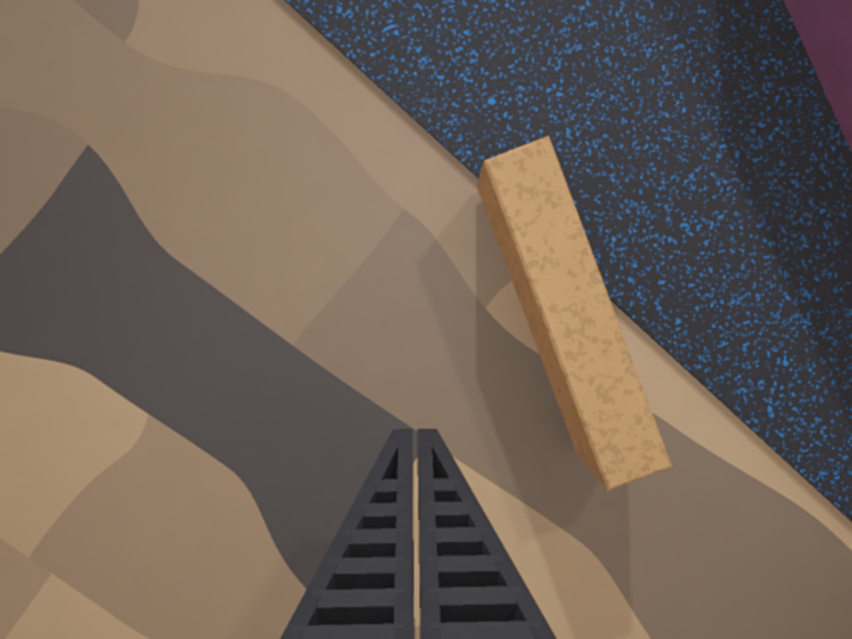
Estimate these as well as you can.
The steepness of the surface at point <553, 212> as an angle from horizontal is 0°.
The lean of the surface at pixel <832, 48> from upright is 0°.
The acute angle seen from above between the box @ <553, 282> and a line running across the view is 69°.
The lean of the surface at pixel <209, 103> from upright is 90°.
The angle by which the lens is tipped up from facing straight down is 3°.
